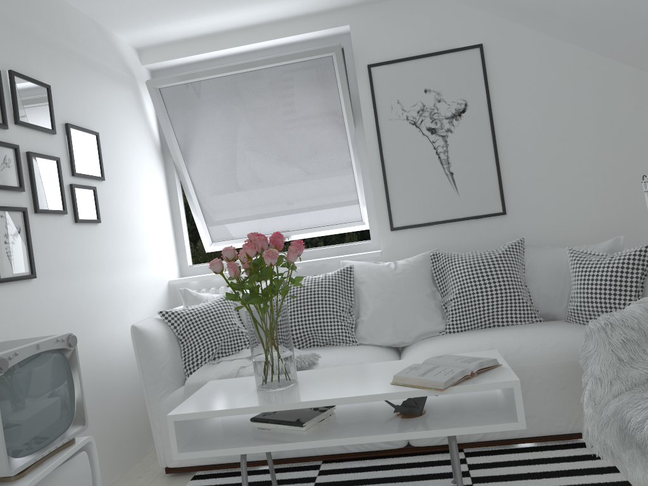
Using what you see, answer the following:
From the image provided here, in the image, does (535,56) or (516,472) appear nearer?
(516,472)

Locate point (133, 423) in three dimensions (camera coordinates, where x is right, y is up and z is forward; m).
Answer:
(-1.03, -0.98, 3.05)

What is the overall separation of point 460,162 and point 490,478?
6.35 ft

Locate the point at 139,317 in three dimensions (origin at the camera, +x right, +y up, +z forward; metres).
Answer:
(-1.08, -0.44, 3.28)

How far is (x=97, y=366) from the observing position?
2.79 m

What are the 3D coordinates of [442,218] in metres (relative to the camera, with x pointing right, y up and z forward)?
(0.75, 0.15, 3.54)

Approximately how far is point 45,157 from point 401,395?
75.7 inches

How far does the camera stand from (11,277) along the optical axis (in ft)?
7.39

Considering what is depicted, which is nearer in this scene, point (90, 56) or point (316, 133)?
point (90, 56)

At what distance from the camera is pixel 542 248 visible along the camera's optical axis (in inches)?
122

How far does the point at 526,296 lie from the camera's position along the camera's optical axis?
2954 millimetres

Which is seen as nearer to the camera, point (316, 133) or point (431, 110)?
point (431, 110)

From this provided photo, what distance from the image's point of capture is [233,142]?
3881 mm

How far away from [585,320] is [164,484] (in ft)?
7.11

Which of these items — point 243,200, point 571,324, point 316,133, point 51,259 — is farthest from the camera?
point 243,200

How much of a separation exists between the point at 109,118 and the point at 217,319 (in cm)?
134

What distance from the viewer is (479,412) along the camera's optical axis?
1.94 meters

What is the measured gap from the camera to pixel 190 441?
6.83 feet

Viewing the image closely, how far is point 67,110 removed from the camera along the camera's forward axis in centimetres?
284

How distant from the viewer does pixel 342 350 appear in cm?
290

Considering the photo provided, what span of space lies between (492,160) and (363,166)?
2.71 feet

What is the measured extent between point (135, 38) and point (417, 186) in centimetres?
204

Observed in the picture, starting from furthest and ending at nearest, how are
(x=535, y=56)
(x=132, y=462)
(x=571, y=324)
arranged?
(x=535, y=56) → (x=132, y=462) → (x=571, y=324)
